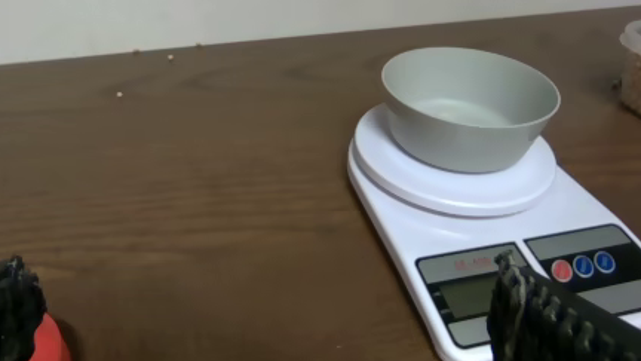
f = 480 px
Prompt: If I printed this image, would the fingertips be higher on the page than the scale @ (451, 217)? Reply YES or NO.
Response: NO

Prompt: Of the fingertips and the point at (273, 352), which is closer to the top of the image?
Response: the fingertips

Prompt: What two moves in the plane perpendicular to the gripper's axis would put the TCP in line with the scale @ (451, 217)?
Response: right 4.6 inches, down 4.7 inches

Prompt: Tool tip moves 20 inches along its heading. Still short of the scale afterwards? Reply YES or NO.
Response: NO

